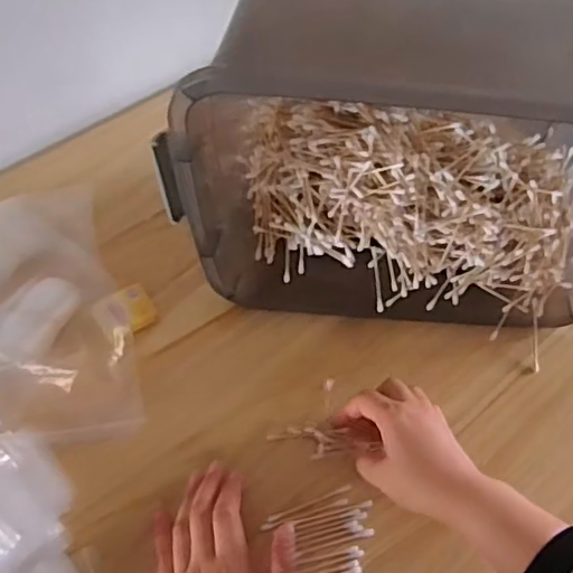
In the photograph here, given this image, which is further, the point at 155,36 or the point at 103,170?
the point at 155,36

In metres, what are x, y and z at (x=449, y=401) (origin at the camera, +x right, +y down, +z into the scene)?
(0.153, 0.108, 0.566)

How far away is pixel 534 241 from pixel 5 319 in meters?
0.476

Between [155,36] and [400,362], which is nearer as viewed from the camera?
[400,362]

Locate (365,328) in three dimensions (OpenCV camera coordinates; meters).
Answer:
(0.078, 0.041, 0.593)

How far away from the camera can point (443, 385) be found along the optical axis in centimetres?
57.1

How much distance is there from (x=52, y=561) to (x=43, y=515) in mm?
35

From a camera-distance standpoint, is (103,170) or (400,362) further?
(103,170)

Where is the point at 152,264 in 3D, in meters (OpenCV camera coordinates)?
(-0.123, -0.019, 0.648)

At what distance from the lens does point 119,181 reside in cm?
70.0

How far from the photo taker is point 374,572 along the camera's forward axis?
1.597ft

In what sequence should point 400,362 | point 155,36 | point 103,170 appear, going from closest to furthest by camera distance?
point 400,362
point 103,170
point 155,36

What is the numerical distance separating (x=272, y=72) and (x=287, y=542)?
1.112ft

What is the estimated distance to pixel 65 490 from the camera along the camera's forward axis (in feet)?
1.757

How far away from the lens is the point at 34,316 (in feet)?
1.967

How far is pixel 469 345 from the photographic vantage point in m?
0.580

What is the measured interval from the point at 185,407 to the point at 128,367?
63mm

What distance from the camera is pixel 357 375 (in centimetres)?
56.8

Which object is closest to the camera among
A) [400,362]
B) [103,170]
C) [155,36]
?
[400,362]

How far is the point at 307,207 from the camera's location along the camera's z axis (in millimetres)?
612

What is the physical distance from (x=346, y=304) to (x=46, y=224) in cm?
28.8

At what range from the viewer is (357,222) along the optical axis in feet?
2.018

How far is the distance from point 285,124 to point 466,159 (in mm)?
174
